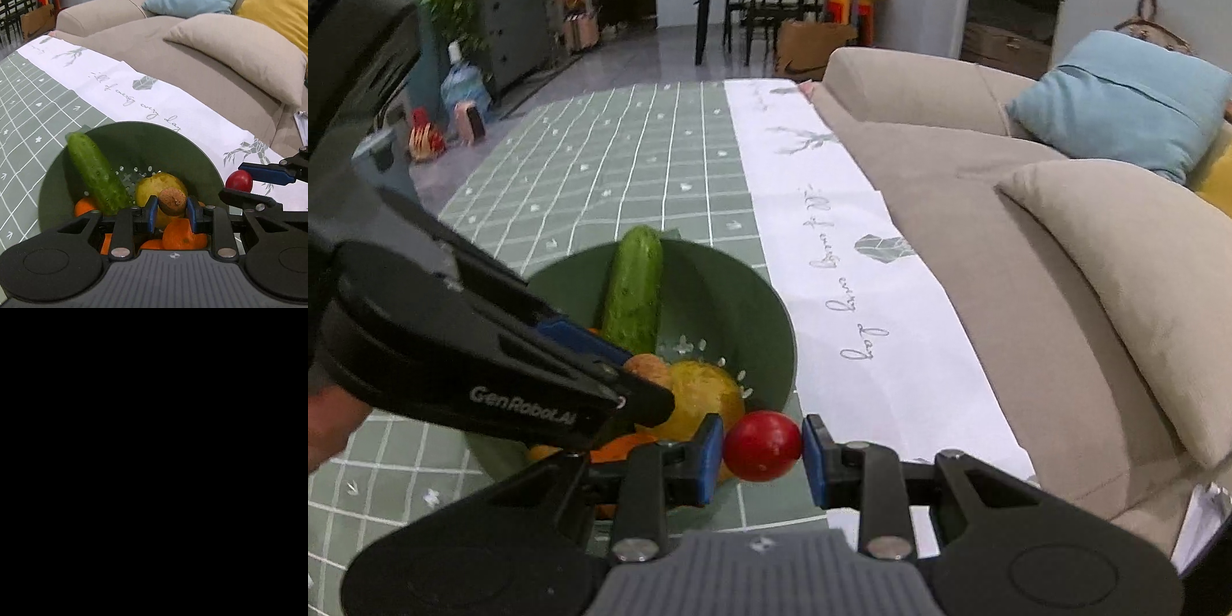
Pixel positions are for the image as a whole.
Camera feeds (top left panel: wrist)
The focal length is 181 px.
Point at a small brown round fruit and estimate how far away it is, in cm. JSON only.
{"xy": [172, 201], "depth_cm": 14.3}
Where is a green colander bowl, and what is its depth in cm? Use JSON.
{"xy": [59, 179], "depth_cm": 17.6}
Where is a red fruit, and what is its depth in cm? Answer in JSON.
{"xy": [239, 180], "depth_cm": 15.5}
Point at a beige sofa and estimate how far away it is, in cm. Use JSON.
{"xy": [210, 75], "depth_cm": 42.3}
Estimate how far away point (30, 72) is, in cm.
35.8
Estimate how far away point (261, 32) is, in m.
0.46
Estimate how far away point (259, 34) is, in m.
0.44
